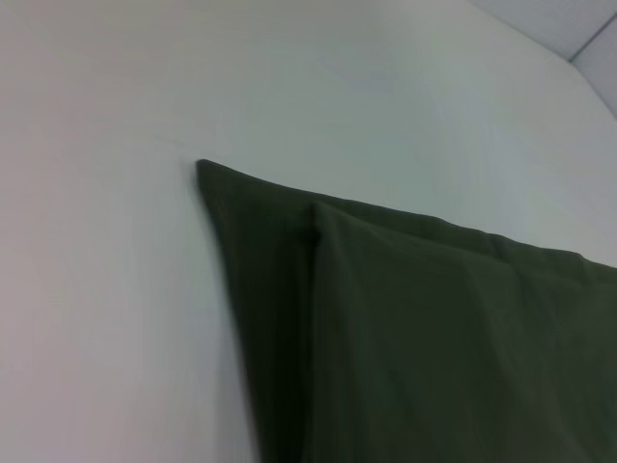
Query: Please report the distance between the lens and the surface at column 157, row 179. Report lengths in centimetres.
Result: 29 centimetres.
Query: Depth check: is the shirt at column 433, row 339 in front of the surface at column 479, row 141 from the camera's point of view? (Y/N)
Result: Y.
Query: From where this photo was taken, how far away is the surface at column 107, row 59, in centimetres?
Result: 33 centimetres.
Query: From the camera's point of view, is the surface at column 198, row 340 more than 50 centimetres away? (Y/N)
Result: N.
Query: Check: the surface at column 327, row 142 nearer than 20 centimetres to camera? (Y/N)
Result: N.
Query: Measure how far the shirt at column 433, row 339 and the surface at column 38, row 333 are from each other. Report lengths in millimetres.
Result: 208 millimetres.
